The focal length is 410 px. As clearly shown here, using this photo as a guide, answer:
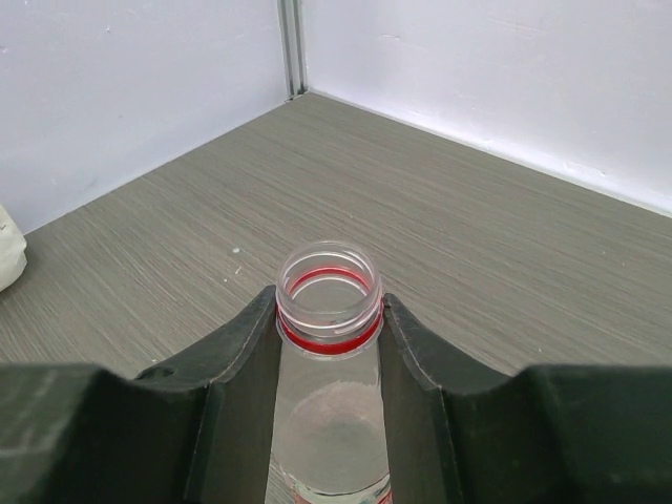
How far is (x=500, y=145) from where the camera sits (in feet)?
1.939

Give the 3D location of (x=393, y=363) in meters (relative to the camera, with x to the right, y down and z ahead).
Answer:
(0.014, 0.028, 0.102)

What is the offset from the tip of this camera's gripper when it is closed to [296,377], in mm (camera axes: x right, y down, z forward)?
(-10, 23, -17)

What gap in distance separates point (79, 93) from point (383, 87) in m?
0.438

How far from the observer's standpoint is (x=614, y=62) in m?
0.452

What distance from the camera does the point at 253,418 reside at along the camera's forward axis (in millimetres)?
93

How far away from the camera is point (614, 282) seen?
1.314 feet

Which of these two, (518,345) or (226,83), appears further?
(226,83)

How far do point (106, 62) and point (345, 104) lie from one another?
1.169 ft

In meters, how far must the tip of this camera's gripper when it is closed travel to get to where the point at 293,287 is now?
0.028

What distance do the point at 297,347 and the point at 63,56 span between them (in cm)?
55.5

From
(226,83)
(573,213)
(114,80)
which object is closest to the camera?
(573,213)

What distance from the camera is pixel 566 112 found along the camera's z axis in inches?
20.17

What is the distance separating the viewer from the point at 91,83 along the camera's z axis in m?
0.526

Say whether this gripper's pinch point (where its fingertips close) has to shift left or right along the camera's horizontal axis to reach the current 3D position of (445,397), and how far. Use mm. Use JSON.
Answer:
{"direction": "right", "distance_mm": 17}

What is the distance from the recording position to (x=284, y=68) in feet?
2.465

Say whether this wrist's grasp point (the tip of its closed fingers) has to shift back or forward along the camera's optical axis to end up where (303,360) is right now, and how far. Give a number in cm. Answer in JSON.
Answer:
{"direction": "back", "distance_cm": 2.4}

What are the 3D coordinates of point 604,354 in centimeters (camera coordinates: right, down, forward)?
(22.6, 8.7, 34.5)

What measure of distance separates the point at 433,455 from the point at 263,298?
0.082 m

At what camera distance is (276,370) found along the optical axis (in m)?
0.125

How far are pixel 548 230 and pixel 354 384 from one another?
0.401 m

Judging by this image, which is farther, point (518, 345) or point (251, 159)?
point (251, 159)

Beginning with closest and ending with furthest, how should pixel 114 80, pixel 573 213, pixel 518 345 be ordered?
pixel 518 345 < pixel 573 213 < pixel 114 80

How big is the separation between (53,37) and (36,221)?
0.764 ft

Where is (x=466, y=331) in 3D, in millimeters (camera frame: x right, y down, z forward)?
(115, 71, 367)

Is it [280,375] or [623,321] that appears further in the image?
[623,321]

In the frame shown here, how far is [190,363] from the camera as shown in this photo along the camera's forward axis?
8.1 centimetres
